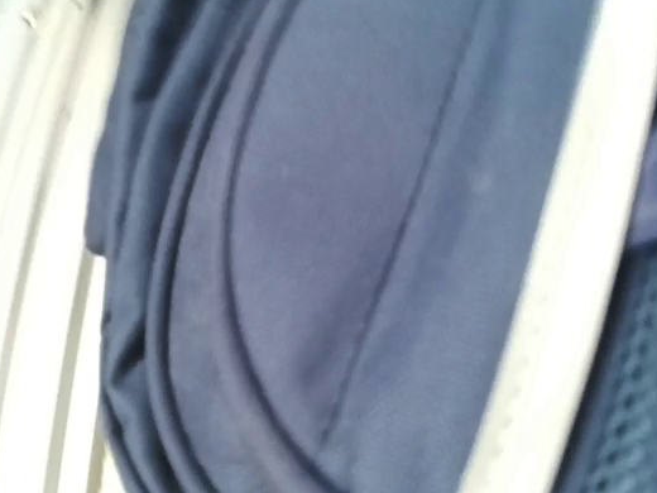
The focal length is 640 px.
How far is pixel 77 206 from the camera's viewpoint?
231mm

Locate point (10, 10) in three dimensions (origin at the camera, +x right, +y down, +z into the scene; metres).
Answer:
(-0.163, -0.122, 0.299)

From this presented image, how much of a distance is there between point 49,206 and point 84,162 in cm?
2.2

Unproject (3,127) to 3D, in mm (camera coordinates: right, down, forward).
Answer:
(-144, -53, 264)

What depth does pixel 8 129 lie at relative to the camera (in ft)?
0.860

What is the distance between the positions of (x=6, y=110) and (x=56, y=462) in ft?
0.530

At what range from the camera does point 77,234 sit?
0.226 m

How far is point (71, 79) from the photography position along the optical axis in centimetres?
26.1

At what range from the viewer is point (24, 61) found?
27.7 centimetres

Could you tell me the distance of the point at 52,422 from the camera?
0.199 m

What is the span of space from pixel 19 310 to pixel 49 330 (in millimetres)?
19

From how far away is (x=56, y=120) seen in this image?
0.254 m

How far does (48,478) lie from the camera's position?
0.627 ft

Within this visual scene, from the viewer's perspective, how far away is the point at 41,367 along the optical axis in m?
0.208

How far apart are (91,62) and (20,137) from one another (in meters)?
0.044

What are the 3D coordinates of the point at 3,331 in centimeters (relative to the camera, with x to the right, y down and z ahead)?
(-12.0, 3.1, 22.0)

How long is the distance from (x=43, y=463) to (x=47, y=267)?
71 mm
